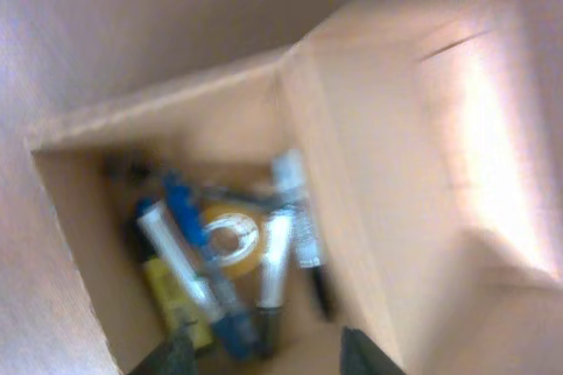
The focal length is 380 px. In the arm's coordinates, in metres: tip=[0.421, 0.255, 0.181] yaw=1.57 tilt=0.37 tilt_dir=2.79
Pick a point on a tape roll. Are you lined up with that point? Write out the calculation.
Tape roll: at (234, 231)
Going straight down, the gripper lands at: (236, 233)
Gap right in the picture ≈ -0.001 m
Gap up in the picture ≈ 0.002 m
Picture right, in the arm's axes = (cos(yaw), sin(yaw)) = (cos(1.57), sin(1.57)) = (0.001, 1.000)
Picture up, in the arm's axes = (-sin(yaw), cos(yaw)) = (-1.000, 0.001)
Move = gap right × picture right + gap up × picture up = -0.001 × (0.001, 1.000) + 0.002 × (-1.000, 0.001) = (-0.002, -0.001) m
Target = tip + move = (0.421, 0.255) + (-0.002, -0.001) = (0.419, 0.254) m
Length of the move = √((-0.002)² + (-0.001)²) = 0.002 m
Lined up (within 0.02 m)? 0.002 < 0.02, so yes
